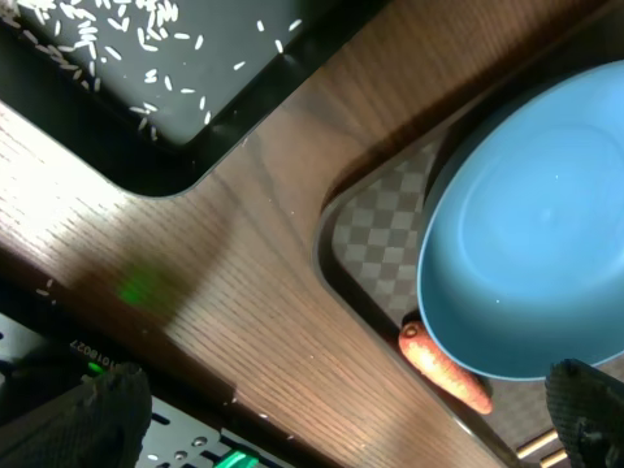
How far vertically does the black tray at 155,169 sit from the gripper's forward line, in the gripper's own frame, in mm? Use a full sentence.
In the wrist camera image, the vertical offset of the black tray at 155,169 from the gripper's pointing line is 13 mm up.
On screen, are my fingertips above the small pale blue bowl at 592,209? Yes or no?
No.
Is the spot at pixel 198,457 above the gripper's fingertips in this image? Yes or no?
No.
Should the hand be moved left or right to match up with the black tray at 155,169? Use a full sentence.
Compared with the jaws, the black tray at 155,169 is off to the left.
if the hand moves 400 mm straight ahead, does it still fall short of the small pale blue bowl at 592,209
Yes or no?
no
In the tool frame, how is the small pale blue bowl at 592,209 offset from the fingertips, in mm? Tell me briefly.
Go 161 mm right, 33 mm down and 181 mm forward.
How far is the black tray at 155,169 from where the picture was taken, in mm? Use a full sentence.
From the viewpoint of this photo, the black tray at 155,169 is 198 mm away.
